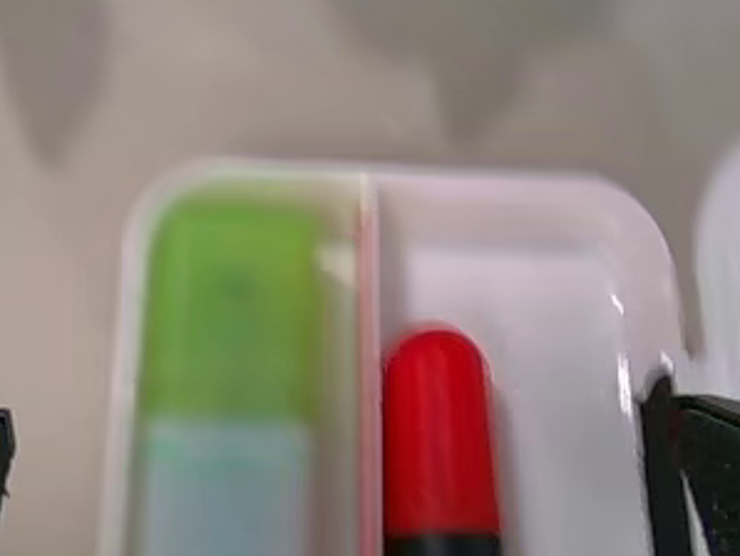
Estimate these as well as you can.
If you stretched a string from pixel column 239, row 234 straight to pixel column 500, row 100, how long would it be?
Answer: 6 centimetres
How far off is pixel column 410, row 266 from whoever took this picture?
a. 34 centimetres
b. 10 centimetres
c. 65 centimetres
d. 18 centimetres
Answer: d
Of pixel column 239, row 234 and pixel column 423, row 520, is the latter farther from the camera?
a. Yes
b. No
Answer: b
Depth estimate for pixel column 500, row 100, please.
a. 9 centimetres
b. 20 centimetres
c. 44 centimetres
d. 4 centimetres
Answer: b
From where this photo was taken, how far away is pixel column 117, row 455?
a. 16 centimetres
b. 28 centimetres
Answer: a
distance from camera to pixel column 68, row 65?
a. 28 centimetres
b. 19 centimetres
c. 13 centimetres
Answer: b
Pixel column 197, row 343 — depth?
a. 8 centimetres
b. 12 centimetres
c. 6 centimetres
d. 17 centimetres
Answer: d
